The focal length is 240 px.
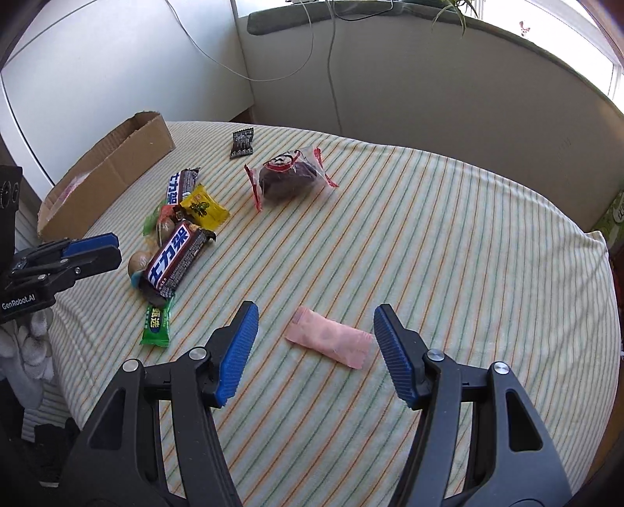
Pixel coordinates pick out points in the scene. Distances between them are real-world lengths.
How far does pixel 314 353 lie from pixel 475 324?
0.346 feet

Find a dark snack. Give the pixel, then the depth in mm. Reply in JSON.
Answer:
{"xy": [288, 179], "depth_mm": 189}

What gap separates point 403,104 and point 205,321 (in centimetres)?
57.9

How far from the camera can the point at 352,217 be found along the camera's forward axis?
18.7 cm

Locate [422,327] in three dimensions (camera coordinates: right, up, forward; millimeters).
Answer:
(66, -50, 130)

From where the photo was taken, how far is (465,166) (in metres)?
0.206

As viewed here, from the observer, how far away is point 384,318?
0.101 m

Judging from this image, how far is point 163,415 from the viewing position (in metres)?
0.107

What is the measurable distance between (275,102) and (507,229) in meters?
0.708

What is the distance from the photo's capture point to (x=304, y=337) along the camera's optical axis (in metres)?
0.134

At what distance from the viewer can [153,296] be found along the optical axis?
15.3cm

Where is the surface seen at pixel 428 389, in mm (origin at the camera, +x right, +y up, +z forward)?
(37, -46, 62)

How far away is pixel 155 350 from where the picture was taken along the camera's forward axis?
13.5cm

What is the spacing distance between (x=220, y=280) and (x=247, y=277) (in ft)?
0.072

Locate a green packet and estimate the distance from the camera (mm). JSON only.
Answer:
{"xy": [155, 323], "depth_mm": 141}

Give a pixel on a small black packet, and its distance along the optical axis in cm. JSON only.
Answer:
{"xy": [242, 144], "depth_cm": 25.9}

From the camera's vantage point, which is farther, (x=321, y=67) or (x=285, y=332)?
(x=321, y=67)

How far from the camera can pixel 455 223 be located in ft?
0.559

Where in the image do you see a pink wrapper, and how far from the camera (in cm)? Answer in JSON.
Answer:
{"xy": [330, 341], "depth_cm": 13.0}

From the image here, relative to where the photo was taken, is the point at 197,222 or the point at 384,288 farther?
the point at 197,222

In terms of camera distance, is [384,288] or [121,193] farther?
[121,193]
